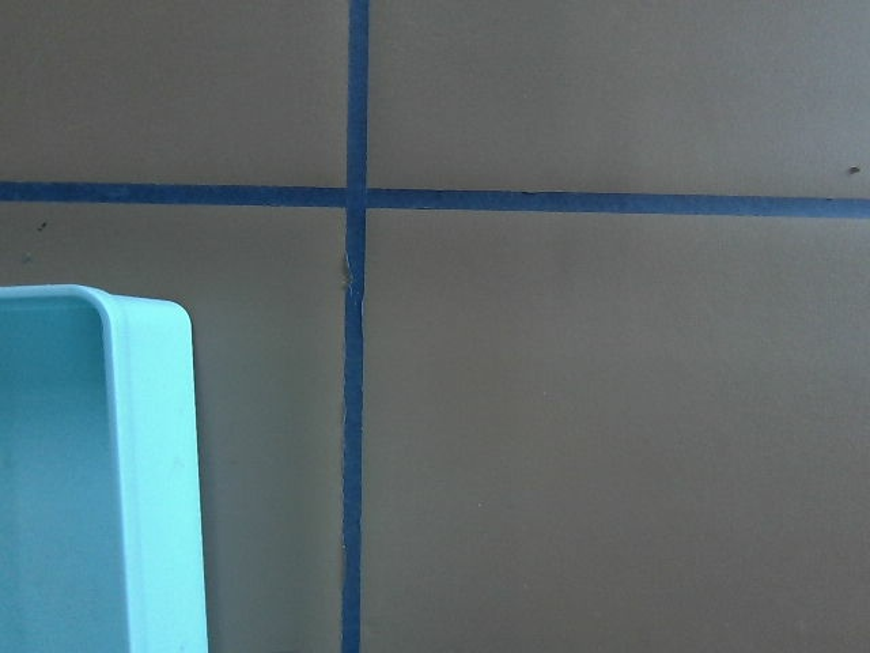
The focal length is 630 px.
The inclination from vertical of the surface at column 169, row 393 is 4°.
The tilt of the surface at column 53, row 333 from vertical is 90°.
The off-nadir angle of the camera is 4°.
